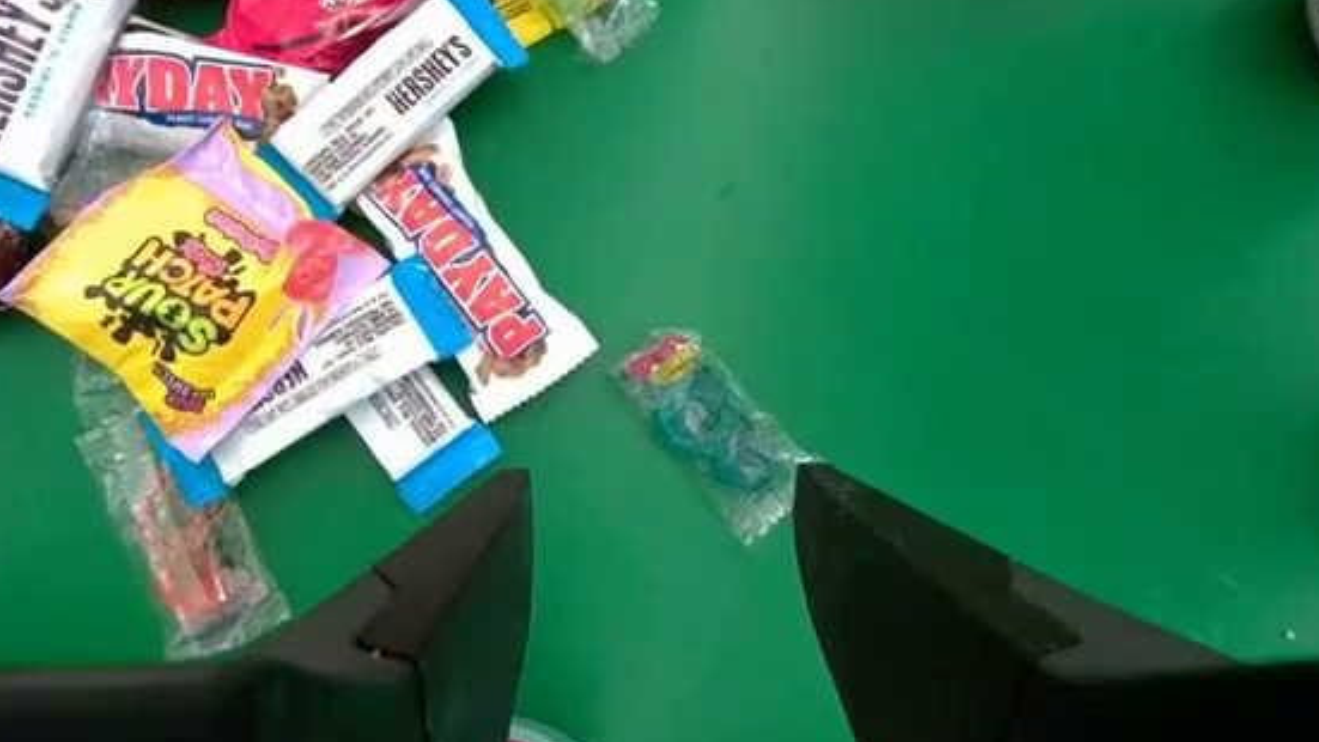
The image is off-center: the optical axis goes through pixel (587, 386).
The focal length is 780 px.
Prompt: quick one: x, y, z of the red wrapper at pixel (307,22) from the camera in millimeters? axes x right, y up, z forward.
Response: (-87, 112, 243)

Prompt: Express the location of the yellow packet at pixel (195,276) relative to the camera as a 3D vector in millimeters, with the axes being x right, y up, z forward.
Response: (-111, 29, 221)

